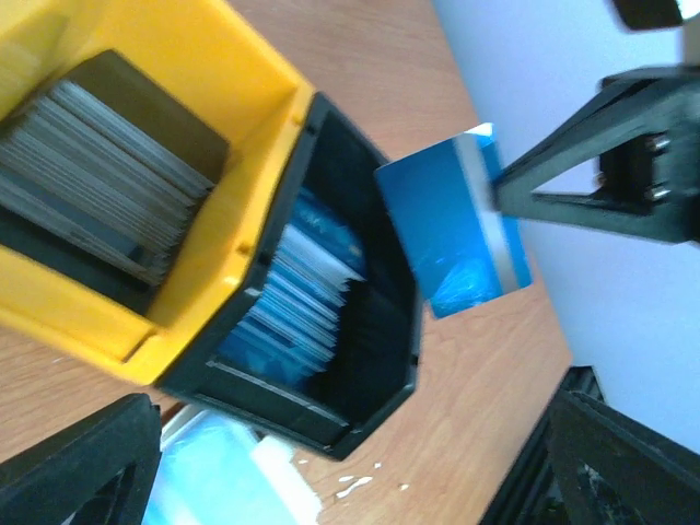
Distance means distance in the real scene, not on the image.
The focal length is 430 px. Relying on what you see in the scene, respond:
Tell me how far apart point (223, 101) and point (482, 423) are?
366 millimetres

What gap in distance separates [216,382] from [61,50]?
0.582 ft

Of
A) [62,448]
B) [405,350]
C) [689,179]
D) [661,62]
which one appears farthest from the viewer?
[661,62]

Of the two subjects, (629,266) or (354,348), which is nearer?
(354,348)

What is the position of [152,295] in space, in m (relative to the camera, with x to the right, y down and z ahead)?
(-0.098, 0.016, 0.216)

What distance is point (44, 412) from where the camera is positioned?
0.600 feet

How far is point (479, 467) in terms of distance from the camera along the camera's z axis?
0.393m

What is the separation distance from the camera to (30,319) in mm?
160

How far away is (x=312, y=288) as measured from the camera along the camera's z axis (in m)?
0.283

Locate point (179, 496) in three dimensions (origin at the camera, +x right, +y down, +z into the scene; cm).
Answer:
(-7.9, 11.0, 20.1)

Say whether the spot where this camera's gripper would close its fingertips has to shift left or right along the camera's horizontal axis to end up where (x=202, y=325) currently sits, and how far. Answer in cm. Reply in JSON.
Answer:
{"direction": "left", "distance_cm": 6.3}

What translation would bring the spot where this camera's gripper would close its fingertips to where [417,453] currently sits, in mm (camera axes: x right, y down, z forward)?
(55, 116, 244)

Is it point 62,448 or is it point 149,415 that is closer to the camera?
point 62,448

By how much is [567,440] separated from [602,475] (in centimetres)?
1.4

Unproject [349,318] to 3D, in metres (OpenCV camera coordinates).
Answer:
(0.002, 0.038, 0.295)

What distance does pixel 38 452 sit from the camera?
0.221ft

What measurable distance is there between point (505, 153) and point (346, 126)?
0.493 m

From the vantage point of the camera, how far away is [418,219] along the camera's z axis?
0.203m

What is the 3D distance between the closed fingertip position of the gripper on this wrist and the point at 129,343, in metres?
0.124

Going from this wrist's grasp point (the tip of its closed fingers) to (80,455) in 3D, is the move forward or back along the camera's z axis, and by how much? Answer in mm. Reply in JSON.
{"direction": "back", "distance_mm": 23}

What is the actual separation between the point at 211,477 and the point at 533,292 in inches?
20.16

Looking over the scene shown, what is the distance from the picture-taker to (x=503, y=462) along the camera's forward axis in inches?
16.72

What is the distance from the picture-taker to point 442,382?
390 mm

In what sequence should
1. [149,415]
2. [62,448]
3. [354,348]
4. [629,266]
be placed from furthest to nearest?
[629,266] > [354,348] > [149,415] > [62,448]

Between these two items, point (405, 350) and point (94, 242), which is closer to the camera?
point (94, 242)

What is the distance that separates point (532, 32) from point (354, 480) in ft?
2.106

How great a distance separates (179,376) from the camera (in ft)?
0.621
